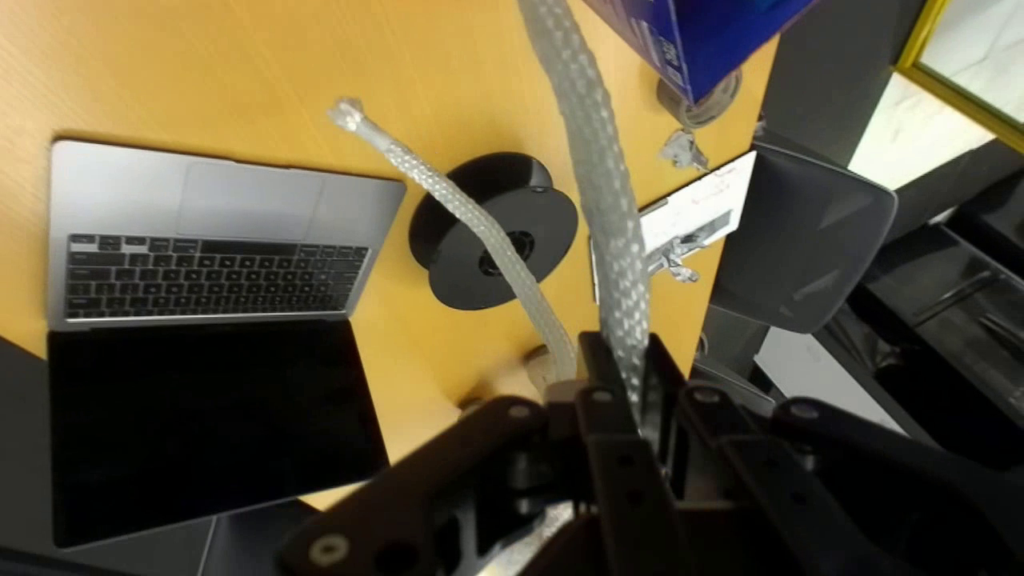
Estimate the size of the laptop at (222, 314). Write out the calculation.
Physical size ≈ 32.1 cm
Opposite edges: (215, 513), (228, 161)
Size in the image = √((228 - 215)² + (513 - 161)²) = 352 px
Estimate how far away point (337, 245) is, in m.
0.643
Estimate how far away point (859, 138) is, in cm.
328.6
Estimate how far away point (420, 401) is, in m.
1.010
